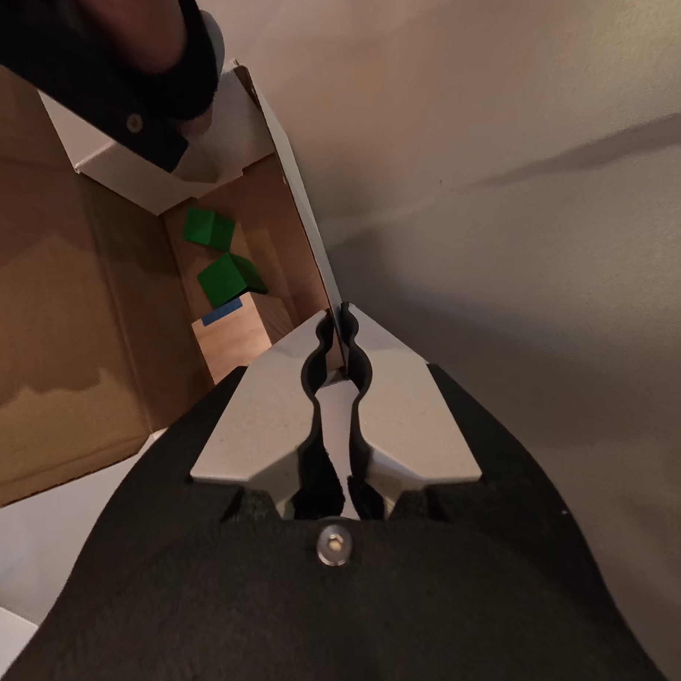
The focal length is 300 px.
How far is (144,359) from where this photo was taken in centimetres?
15.7

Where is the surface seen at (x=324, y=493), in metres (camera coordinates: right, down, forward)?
(-0.010, 0.092, 0.178)

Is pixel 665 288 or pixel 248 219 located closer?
pixel 665 288

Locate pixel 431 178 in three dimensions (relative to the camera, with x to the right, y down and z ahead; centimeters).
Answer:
(4.9, -8.8, 16.2)

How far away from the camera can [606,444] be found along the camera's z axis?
14.4 cm

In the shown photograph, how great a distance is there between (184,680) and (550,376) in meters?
0.170

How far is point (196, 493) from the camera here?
0.060 m

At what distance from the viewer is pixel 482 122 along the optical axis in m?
0.154

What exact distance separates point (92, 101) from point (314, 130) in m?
0.127

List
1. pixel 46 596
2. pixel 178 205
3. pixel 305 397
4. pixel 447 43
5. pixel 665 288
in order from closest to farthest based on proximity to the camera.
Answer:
pixel 305 397
pixel 665 288
pixel 447 43
pixel 178 205
pixel 46 596

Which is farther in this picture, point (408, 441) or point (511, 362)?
point (511, 362)

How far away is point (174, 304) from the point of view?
19.1 centimetres

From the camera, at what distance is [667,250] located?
0.136 meters

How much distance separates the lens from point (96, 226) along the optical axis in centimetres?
15.7

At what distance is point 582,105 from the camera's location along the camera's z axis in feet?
0.468

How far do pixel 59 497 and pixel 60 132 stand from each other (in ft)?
0.886

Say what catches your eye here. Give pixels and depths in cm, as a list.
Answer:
- thin blue strip [221, 315]: 15.1 cm

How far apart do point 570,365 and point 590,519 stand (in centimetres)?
7.6
